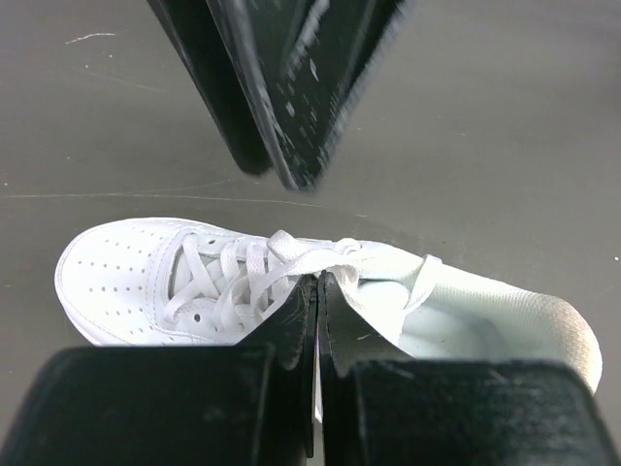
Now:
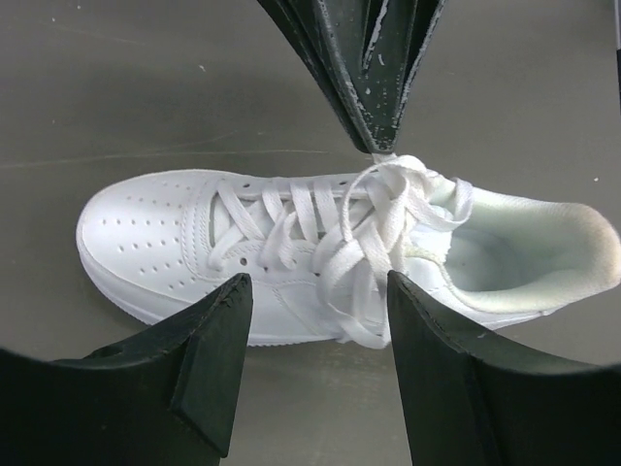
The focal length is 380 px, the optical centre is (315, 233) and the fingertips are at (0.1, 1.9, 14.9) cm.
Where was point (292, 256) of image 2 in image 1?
[235, 320]
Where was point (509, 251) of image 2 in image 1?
[494, 333]
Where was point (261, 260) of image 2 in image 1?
[211, 319]
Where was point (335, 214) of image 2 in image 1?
[284, 282]
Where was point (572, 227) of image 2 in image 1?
[548, 324]
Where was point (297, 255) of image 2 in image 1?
[244, 320]
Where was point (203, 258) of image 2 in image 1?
[160, 309]
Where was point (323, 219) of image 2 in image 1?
[273, 287]
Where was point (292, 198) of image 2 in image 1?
[246, 262]
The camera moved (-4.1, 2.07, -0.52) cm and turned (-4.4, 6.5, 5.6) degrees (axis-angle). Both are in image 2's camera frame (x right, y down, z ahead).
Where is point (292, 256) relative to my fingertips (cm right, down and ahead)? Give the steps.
Same point in image 1: (235, 320)
Lens distortion: small
Without the rotation = (235, 320) rotated by (4.4, -6.5, -5.6) degrees = (198, 301)
Disparity in x = 198 - 292 = -94 px
Pixels from centre = 198 - 315 = -117 px
Depth = (focal length × move right - pixels from centre × move ahead) / disparity = (380 × (-4.1) - (-117) × (-0.52)) / (-94) = (-1558 - 60.84) / (-94) = -1618.84 / (-94) = 17.2 cm
Right of the camera = (x - centre x) × depth / focal length = (292 - 315) × 17.2 / 380 = -1.0 cm
Down from the camera = (y - centre y) × depth / focal length = (256 - 233) × 17.2 / 380 = 1.0 cm
Offset = (right, down, depth) - fingertips = (-1.0, 1.0, 17.2) - (0.1, 1.9, 14.9) = (-1.1, -0.9, 2.3) cm
Is that point where the fingertips would close? no
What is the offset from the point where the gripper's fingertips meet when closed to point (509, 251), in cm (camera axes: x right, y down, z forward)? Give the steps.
Same point in image 1: (494, 333)
Lens distortion: small
Without the rotation = (494, 333) rotated by (4.4, -6.5, -5.6) degrees = (448, 284)
Disparity in x = 448 - 509 = -61 px
Pixels from centre = 448 - 315 = 133 px
Depth = (focal length × move right - pixels from centre × move ahead) / disparity = (380 × (-4.1) - 133 × (-0.52)) / (-61) = (-1558 - (-69.16)) / (-61) = -1488.84 / (-61) = 24.4 cm
Right of the camera = (x - centre x) × depth / focal length = (509 - 315) × 24.4 / 380 = 12.5 cm
Down from the camera = (y - centre y) × depth / focal length = (251 - 233) × 24.4 / 380 = 1.2 cm
Offset = (right, down, depth) - fingertips = (12.5, 1.2, 24.4) - (0.1, 1.9, 14.9) = (12.4, -0.7, 9.5) cm
Is that point where the fingertips would close? no
